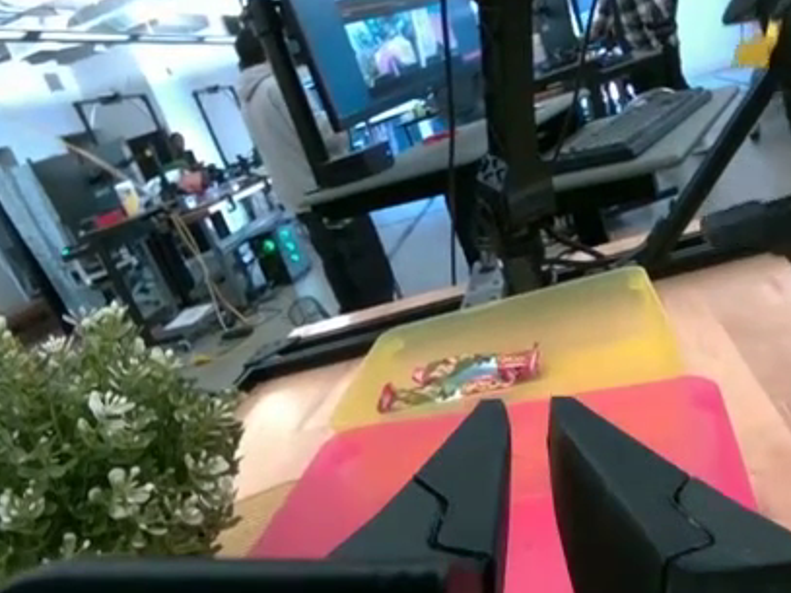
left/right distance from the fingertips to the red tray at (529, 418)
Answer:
right 30 mm
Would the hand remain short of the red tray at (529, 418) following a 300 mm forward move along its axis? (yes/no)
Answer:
no
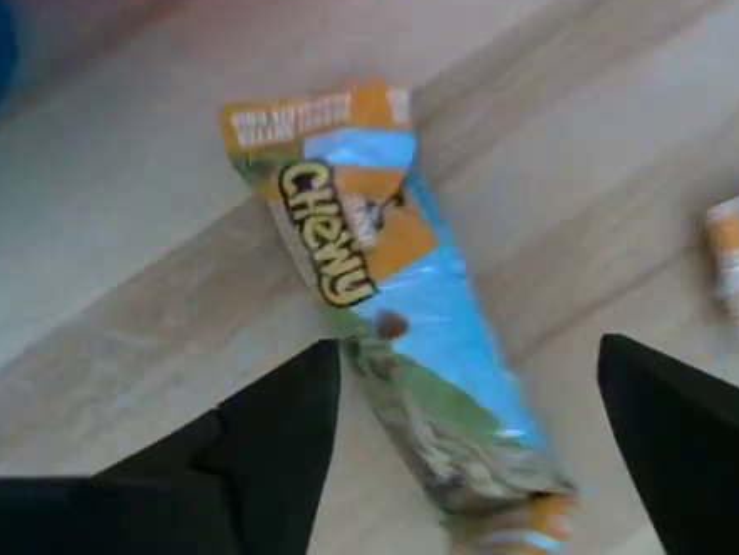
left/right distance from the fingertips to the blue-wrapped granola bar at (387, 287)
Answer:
left 16 mm
